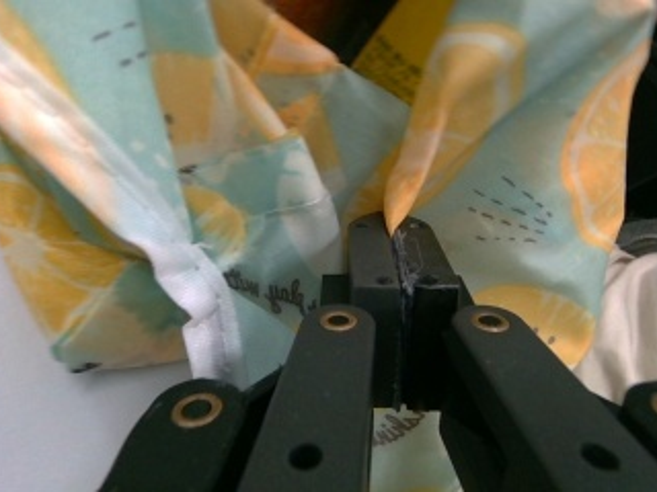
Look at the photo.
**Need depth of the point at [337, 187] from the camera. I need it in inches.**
Roughly 4.5 in

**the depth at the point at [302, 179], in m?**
Roughly 0.117 m

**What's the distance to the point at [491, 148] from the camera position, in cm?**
Roughly 10.7 cm

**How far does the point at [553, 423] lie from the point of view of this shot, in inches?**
Roughly 2.1 in

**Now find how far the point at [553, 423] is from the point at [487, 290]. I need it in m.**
Roughly 0.070 m

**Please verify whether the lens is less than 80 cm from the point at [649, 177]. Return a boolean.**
True

